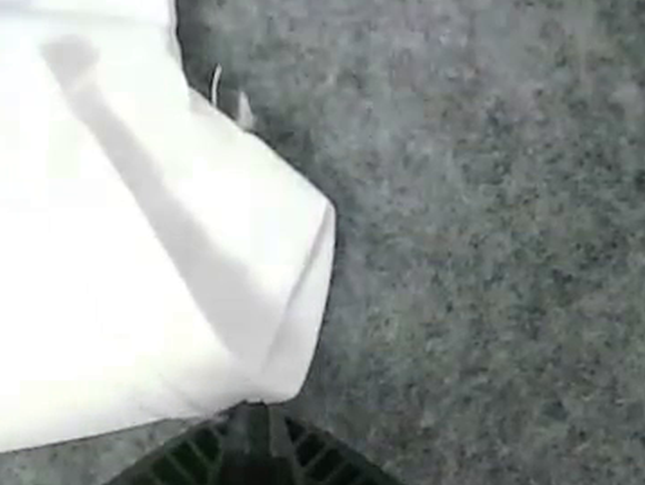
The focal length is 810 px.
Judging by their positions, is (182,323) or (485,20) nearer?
(182,323)

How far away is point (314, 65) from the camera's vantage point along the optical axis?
145 mm

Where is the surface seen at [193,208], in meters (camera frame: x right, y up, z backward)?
(-0.021, 0.005, -0.132)

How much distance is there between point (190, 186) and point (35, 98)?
0.029 metres

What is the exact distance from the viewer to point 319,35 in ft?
0.479

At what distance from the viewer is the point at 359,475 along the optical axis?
0.369 feet

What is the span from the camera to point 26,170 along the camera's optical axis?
0.436ft

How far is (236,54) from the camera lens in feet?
0.476

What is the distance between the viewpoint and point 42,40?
0.136 meters

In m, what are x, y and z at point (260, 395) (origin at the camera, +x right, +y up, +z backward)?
(-0.010, -0.025, -0.130)

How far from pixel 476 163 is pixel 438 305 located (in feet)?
0.085

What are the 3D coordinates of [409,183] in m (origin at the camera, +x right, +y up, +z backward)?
(0.015, 0.010, -0.142)

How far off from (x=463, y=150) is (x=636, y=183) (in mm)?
31

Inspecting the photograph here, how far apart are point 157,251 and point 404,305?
42 mm

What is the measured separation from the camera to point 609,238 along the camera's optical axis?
14.2 cm

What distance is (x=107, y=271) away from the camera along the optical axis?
12.9 cm

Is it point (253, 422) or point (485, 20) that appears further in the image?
point (485, 20)

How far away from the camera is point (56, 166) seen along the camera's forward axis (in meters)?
0.133

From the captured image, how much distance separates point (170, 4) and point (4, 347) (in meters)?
0.064

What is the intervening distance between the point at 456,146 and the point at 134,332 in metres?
0.064
